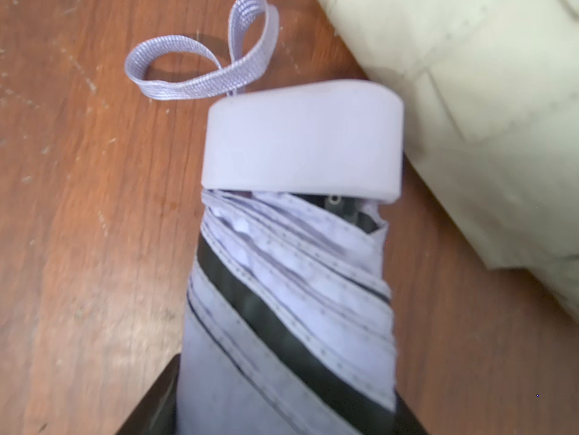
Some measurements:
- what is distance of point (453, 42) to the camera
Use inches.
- ~2.8 inches.
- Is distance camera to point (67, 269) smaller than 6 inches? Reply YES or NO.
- YES.
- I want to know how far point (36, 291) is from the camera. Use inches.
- ~4.1 inches.
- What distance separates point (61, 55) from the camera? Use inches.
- ~3.9 inches.
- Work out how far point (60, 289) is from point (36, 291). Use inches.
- ~0.3 inches.
